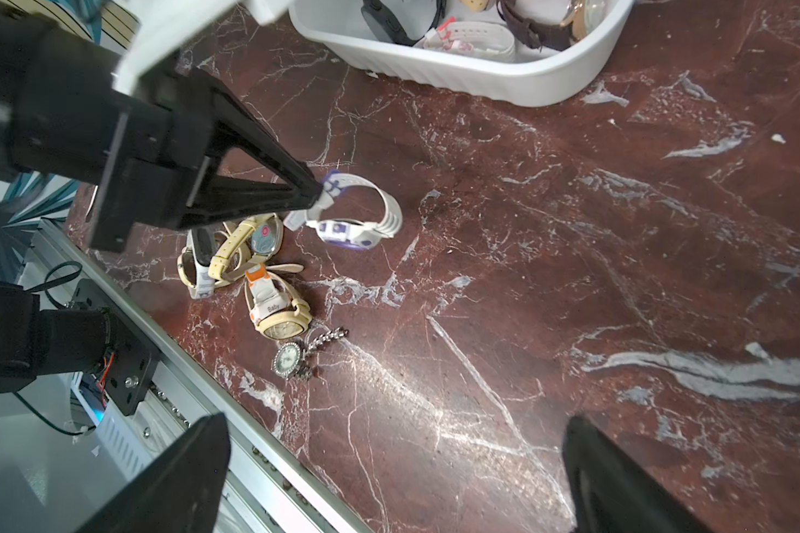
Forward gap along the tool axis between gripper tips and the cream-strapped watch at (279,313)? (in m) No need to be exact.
0.16
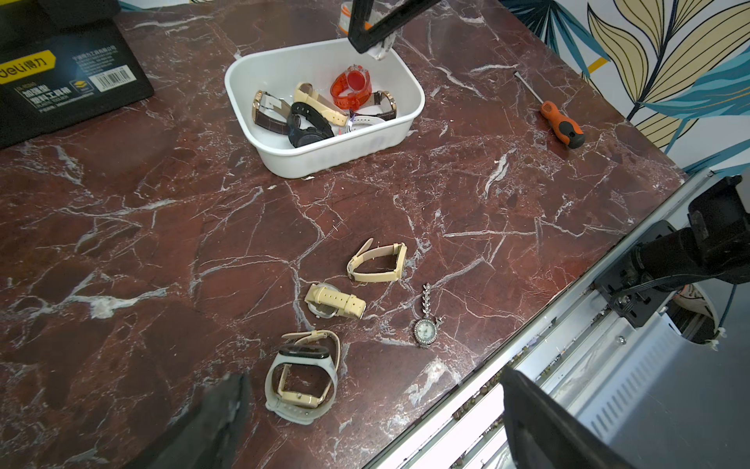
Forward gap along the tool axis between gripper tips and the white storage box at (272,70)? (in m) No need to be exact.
0.36
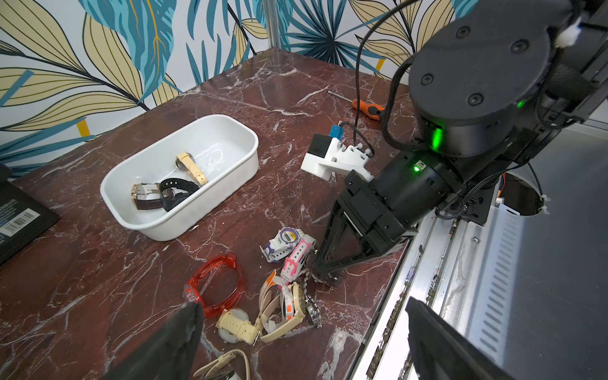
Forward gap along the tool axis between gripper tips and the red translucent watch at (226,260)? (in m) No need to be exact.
0.17
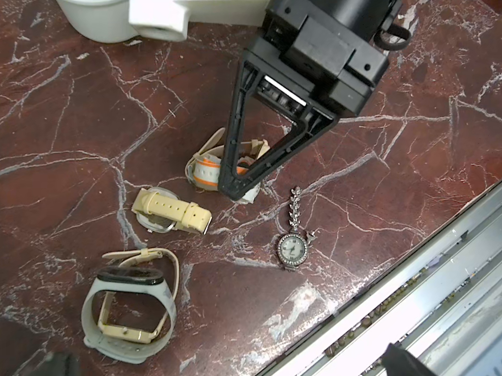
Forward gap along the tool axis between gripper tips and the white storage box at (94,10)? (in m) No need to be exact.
0.23
